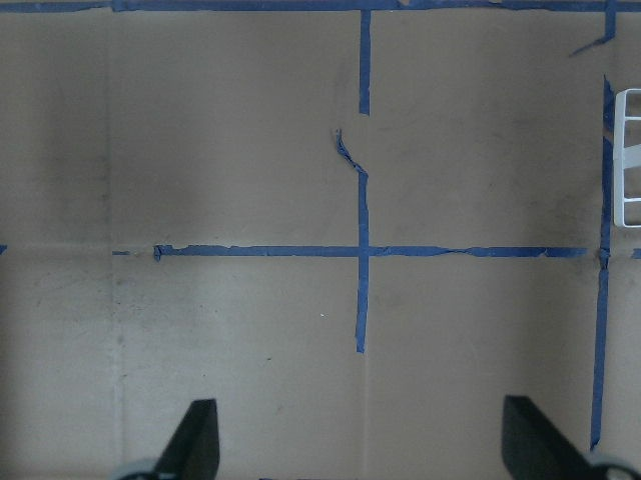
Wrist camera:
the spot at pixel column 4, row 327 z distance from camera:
18 in
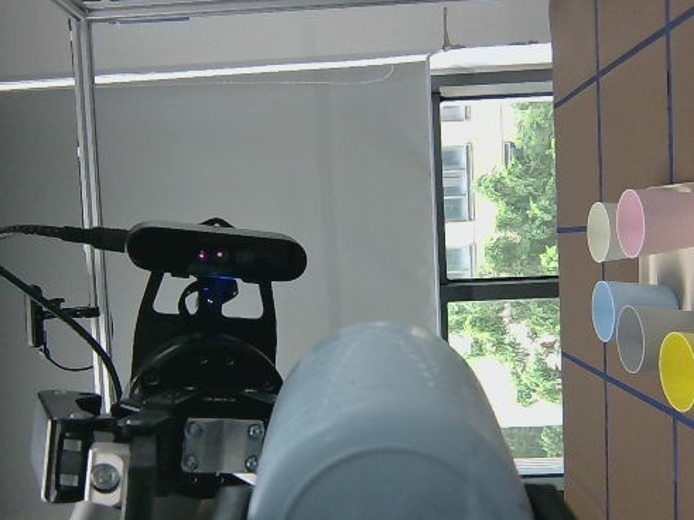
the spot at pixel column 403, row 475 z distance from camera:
5 in
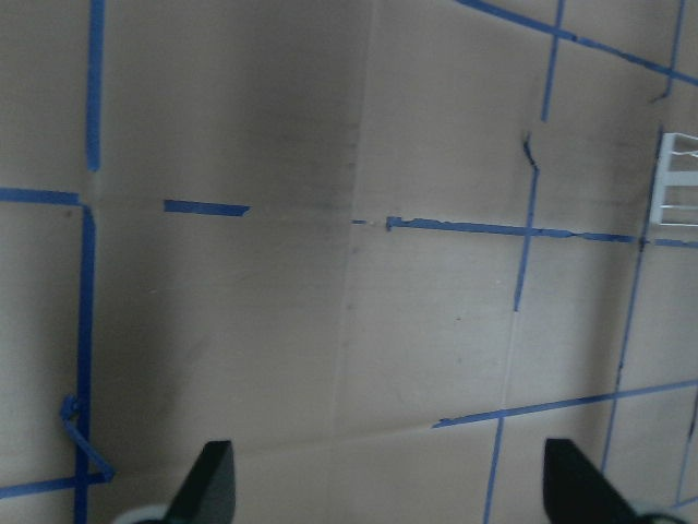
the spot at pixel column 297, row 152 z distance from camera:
19 in
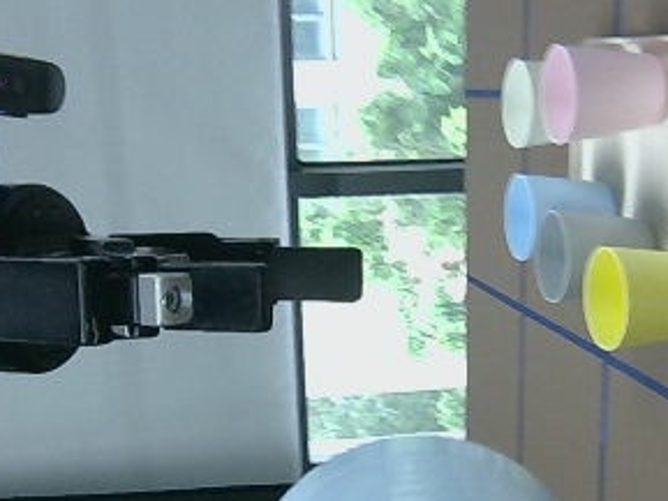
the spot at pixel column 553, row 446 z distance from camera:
46 in
